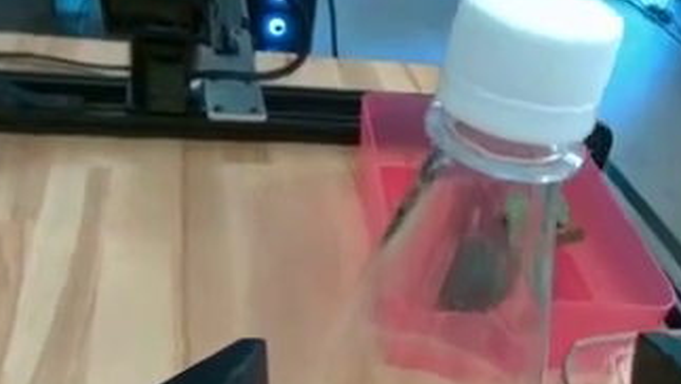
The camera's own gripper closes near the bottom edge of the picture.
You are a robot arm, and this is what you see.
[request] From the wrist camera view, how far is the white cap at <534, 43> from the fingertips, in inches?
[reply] 2.1
